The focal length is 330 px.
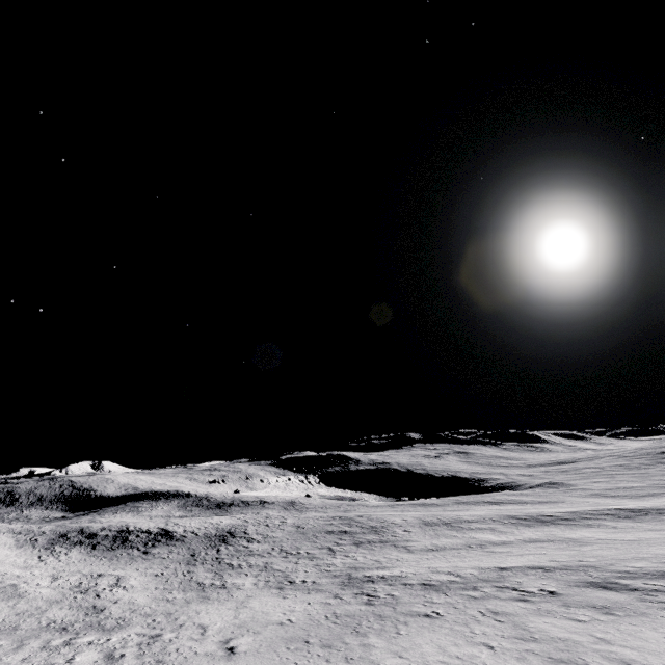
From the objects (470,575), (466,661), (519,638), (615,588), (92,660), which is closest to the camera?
(466,661)

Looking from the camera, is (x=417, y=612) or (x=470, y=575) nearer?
(x=417, y=612)

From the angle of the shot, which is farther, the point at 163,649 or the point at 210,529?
the point at 210,529

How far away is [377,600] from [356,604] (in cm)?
115

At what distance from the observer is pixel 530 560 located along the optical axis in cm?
2288

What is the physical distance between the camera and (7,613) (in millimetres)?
21125

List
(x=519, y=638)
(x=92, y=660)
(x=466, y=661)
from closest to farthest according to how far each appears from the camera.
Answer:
(x=466, y=661) < (x=519, y=638) < (x=92, y=660)

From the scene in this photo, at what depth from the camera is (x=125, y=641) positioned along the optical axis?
15.6 meters

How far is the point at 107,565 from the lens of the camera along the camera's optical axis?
33719 millimetres

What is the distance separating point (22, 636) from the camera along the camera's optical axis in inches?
688

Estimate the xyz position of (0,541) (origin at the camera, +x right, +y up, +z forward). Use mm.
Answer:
(-41622, -26250, 41688)

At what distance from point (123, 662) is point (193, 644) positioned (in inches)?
102

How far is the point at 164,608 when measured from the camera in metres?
21.5

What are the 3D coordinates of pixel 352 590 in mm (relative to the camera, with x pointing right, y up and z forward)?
(1225, -15616, 20109)

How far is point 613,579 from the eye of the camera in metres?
16.5

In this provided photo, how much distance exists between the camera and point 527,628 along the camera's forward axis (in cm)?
1189

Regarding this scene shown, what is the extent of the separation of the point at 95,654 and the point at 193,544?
2974 cm

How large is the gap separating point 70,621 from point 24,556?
2664 centimetres

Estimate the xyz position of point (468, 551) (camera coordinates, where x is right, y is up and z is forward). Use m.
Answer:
(12.00, -19.35, 29.42)

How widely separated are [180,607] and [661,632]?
24.4m

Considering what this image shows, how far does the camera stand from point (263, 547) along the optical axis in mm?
37875

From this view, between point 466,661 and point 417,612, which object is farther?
point 417,612

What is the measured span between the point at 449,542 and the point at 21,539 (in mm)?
53455
